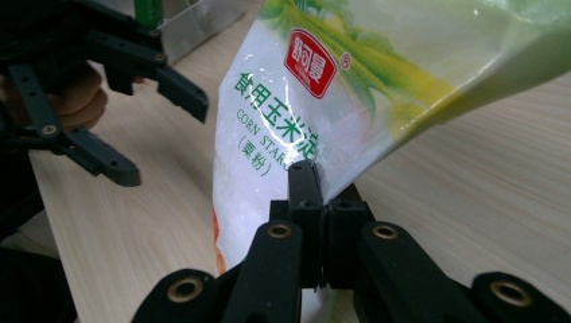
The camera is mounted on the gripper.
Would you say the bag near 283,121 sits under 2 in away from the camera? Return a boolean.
False
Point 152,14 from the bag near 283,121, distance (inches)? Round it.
Approximately 12 in.
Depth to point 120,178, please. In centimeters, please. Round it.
Approximately 16 cm.
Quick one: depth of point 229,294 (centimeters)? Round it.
Approximately 6 cm.
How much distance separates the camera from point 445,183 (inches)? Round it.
Approximately 8 in.
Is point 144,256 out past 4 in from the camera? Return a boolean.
True
